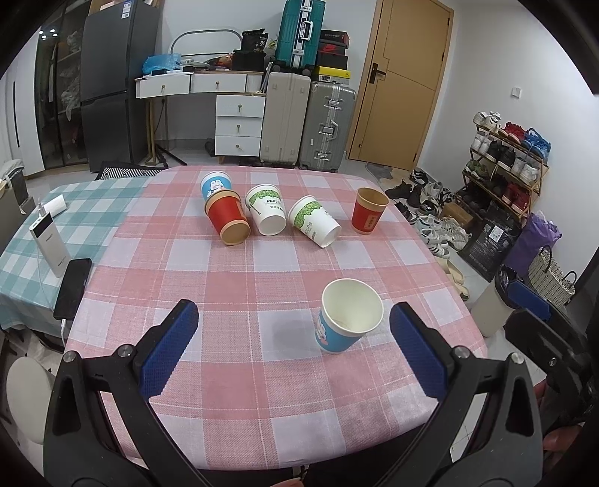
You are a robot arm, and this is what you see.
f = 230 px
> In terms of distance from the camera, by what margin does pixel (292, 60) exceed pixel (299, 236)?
92.6 cm
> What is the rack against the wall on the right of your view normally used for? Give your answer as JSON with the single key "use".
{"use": "storing shoes"}
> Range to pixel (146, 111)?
163.5 cm
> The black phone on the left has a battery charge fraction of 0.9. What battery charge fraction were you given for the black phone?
0.9
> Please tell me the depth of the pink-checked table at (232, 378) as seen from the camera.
24.4 cm
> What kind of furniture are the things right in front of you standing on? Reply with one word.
Table
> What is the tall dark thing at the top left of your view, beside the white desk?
A refrigerator
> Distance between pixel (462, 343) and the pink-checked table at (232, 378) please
39.3 cm
